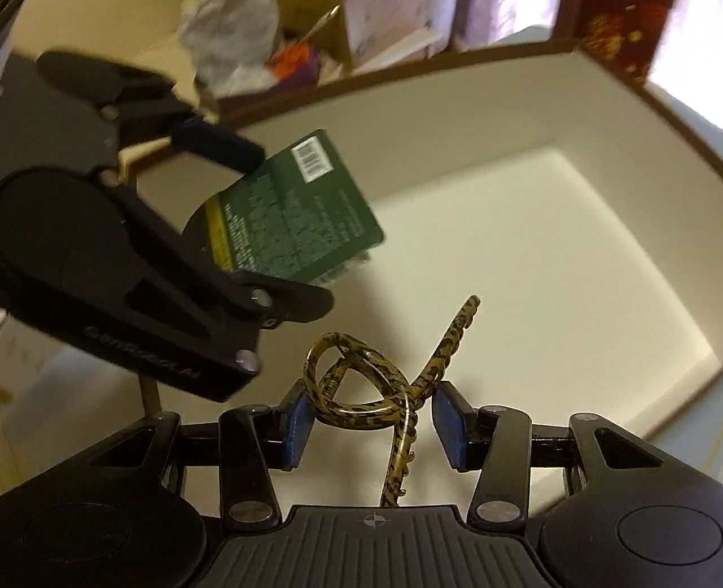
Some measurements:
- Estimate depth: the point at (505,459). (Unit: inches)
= 2.9
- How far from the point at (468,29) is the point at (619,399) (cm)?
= 162.6
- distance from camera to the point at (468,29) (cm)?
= 139.4
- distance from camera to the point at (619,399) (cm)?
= 23.9
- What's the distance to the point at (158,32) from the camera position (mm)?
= 1172
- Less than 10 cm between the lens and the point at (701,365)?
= no
